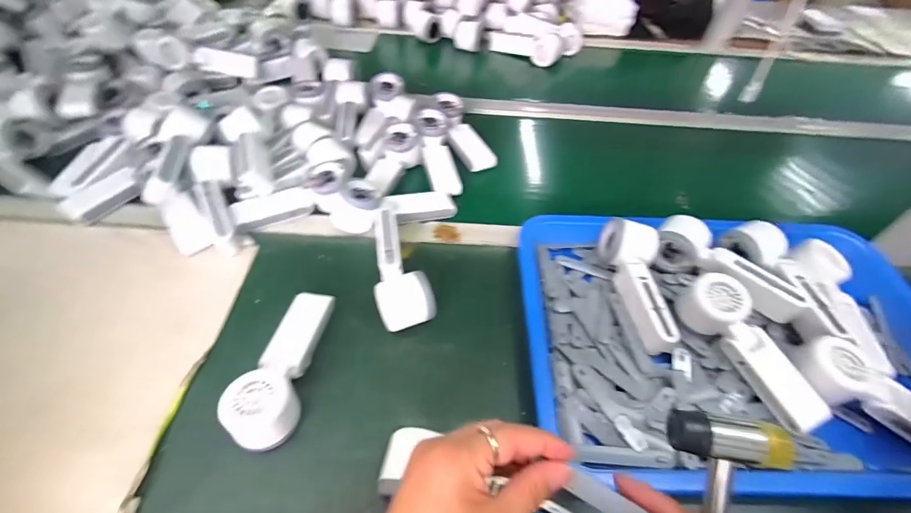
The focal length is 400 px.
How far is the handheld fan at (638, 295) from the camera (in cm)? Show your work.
Endpoints: (621, 218), (652, 354)
True size ≈ 16.2 cm
Apparent size = sqrt((652 - 621)^2 + (354 - 218)^2) = 139 px
Depth = focal length * true size / apparent size = 400 * 16.2 / 139 = 46.6 cm
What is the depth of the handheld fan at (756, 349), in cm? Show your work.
Endpoints: (691, 282), (827, 421)
True size ≈ 20.2 cm
Apparent size = sqrt((827 - 691)^2 + (421 - 282)^2) = 194 px
Depth = focal length * true size / apparent size = 400 * 20.2 / 194 = 41.6 cm
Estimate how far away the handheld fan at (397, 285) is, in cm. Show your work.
Endpoints: (379, 208), (418, 324)
True size ≈ 15.0 cm
Apparent size = sqrt((418 - 379)^2 + (324 - 208)^2) = 122 px
Depth = focal length * true size / apparent size = 400 * 15.0 / 122 = 49.2 cm
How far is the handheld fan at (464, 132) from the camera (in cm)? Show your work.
Endpoints: (437, 93), (485, 170)
True size ≈ 15.7 cm
Apparent size = sqrt((485 - 437)^2 + (170 - 93)^2) = 91 px
Depth = focal length * true size / apparent size = 400 * 15.7 / 91 = 69.0 cm
